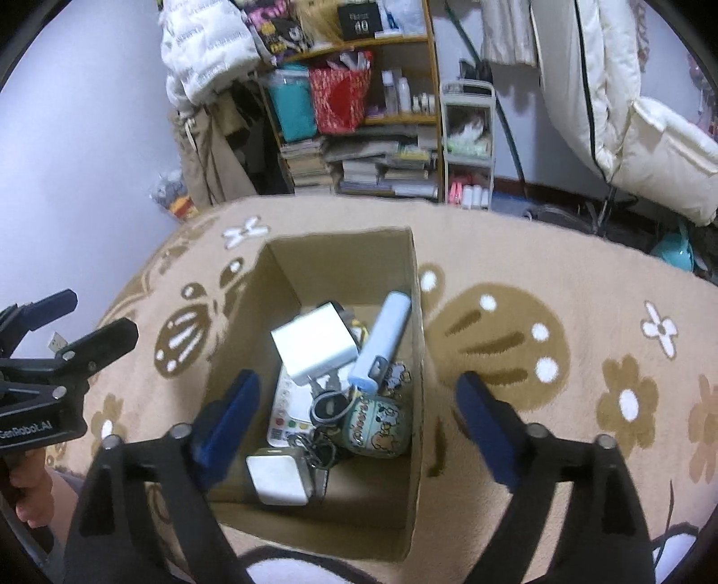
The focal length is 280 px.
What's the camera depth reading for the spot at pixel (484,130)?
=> 84.3 centimeters
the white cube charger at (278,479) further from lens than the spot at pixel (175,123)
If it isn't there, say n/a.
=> no
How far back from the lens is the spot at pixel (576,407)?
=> 19.5 centimeters
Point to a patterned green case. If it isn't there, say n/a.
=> (379,422)
